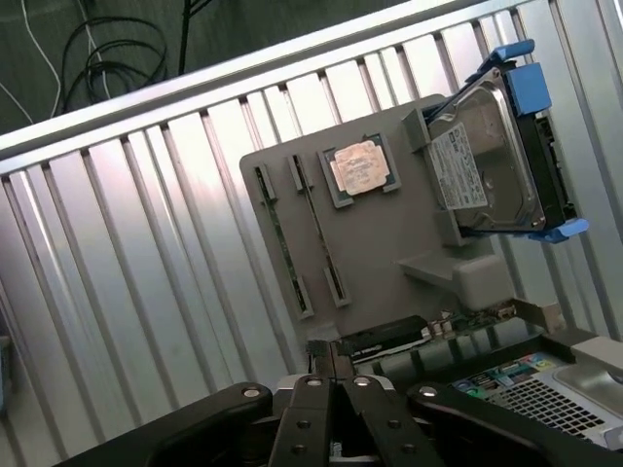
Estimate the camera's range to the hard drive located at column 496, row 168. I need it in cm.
24.4 centimeters
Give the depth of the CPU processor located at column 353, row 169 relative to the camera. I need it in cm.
34.9 centimeters
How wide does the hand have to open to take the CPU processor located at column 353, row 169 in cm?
6.4 centimeters
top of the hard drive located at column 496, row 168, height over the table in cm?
15.6 centimeters
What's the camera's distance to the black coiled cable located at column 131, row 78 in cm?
118.5 centimeters
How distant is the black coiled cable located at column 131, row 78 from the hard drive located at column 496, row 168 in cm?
124.5 centimeters
